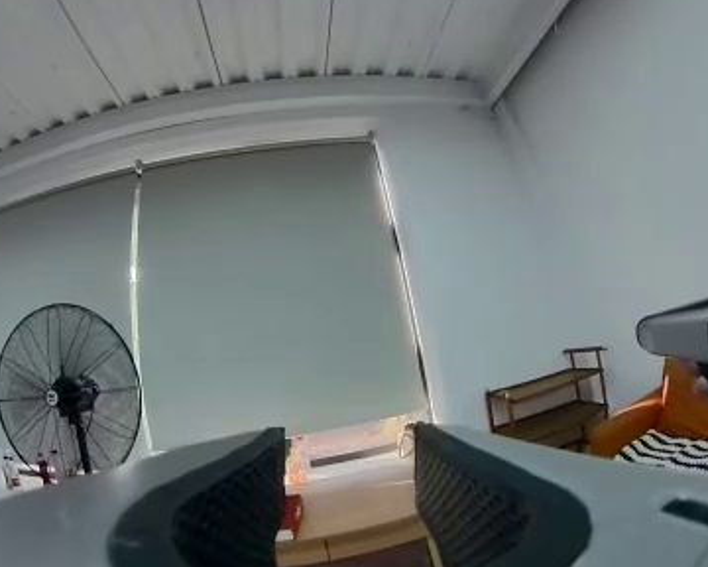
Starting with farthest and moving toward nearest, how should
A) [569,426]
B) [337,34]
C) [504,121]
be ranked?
[504,121] > [337,34] > [569,426]

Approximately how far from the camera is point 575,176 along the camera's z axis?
1591 millimetres

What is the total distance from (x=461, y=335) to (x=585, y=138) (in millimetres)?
1447

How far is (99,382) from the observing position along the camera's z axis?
41.75 inches

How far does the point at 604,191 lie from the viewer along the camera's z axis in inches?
55.29

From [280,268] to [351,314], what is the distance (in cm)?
52.1

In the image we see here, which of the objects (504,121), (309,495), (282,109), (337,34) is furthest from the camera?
(504,121)

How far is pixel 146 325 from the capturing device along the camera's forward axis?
1616 mm

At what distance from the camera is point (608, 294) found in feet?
4.83

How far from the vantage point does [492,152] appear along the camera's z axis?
2047mm

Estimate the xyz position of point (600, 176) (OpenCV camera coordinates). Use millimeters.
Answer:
(1456, -630, 1409)

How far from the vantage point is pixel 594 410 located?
1404mm

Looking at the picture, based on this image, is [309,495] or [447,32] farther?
[447,32]

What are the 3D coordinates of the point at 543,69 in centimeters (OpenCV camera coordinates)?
(132.1, -148.0, 159.7)

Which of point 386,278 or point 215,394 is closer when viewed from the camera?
point 215,394

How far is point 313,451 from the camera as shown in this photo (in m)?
1.72

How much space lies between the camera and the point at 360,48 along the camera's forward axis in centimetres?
166.6

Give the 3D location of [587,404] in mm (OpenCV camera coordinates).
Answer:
(1456, 759, 1516)

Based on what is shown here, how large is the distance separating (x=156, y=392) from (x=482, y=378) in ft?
6.41

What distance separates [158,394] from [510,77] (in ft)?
10.61

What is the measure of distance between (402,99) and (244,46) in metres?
1.13

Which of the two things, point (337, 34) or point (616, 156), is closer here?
point (616, 156)

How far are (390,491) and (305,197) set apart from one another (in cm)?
175.7
